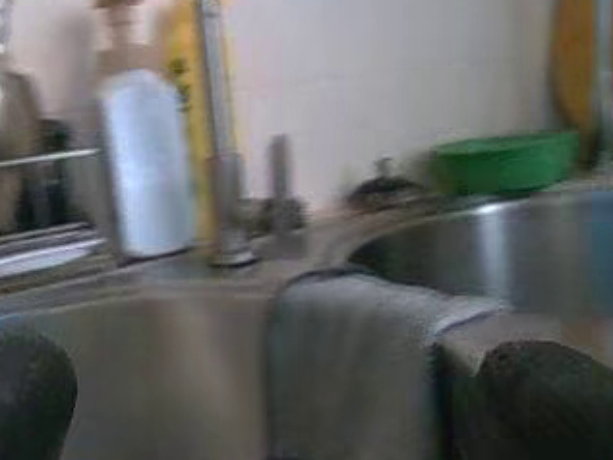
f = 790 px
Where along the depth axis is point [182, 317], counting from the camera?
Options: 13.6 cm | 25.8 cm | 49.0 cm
49.0 cm
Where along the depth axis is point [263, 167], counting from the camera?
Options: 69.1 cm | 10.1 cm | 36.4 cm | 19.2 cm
69.1 cm
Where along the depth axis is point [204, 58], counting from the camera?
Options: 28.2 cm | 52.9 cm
52.9 cm
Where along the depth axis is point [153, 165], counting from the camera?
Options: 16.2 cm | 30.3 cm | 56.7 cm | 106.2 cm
56.7 cm
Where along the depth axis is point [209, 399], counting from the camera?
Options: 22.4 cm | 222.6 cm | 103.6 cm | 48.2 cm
48.2 cm
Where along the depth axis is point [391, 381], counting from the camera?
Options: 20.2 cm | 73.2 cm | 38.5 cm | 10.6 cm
38.5 cm
